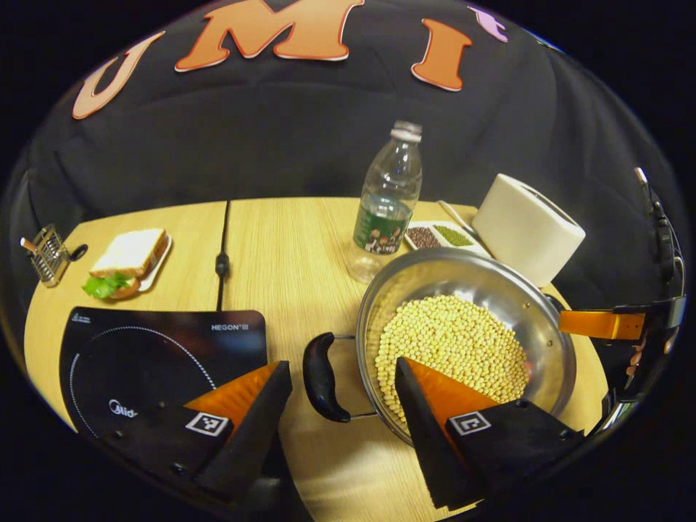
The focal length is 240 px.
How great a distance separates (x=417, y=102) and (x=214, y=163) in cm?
44.4

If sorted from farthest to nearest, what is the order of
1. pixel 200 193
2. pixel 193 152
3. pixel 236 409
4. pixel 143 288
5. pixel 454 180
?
pixel 454 180
pixel 200 193
pixel 193 152
pixel 143 288
pixel 236 409

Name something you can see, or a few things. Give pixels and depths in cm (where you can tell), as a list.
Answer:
- black induction cooktop (164, 355)
- round steel pot (468, 341): 23.7 cm
- pale wooden table (293, 246): 35.4 cm

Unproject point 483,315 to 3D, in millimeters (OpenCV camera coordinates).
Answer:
(186, 84, 267)

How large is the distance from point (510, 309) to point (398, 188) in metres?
0.241

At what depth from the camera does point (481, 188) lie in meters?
0.600

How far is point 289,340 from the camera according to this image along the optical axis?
0.230 m

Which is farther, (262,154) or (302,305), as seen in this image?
(262,154)

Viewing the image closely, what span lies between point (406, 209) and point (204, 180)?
1.386 ft

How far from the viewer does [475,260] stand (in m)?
0.264

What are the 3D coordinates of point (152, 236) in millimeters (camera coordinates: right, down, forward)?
(-311, -45, 265)

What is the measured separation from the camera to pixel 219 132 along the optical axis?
32.0 cm

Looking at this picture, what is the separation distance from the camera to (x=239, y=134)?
1.114 feet

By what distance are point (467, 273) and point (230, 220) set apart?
0.407 metres

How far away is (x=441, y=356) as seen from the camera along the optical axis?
0.221 meters

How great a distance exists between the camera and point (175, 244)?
30.8 cm

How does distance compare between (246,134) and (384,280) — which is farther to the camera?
(246,134)

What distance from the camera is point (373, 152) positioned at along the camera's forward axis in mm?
443
